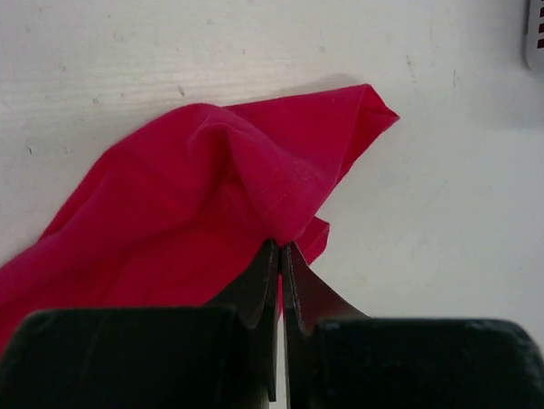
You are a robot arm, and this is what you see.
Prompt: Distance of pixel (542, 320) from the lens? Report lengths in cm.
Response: about 34.9 centimetres

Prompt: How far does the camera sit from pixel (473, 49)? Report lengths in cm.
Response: about 25.4 centimetres

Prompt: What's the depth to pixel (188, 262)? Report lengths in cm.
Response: about 20.6 centimetres

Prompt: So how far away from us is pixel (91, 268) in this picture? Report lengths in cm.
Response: about 19.2 centimetres

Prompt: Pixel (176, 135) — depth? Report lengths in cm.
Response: about 18.9 centimetres

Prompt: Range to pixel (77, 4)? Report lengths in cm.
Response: about 17.5 centimetres

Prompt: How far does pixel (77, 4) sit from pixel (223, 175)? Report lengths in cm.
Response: about 10.9 centimetres

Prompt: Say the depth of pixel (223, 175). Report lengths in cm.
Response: about 19.7 centimetres

